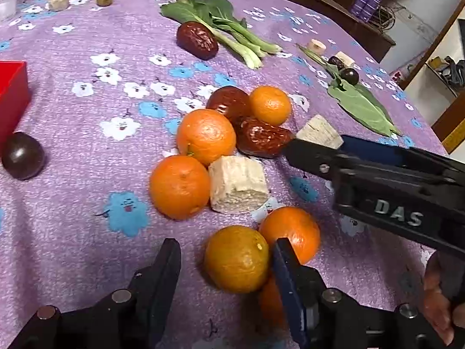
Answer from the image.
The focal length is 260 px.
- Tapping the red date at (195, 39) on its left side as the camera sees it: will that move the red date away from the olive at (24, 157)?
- Yes.
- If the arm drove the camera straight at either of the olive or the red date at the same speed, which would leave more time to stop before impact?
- The red date.
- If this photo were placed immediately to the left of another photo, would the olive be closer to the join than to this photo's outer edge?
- No.
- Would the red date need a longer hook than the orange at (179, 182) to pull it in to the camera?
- Yes.
